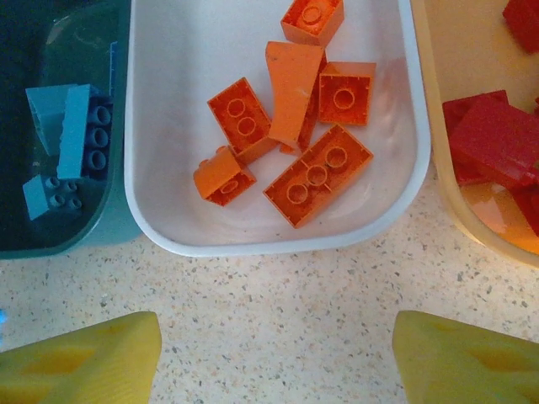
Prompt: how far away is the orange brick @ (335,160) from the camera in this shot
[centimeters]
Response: 20.2cm

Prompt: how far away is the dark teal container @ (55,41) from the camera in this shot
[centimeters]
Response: 31.0cm

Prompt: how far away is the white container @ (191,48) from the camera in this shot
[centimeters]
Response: 26.0cm

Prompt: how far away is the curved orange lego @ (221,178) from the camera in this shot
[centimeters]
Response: 20.9cm

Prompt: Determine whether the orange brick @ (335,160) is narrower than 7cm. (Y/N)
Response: Y

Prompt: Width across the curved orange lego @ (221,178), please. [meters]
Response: 0.033m

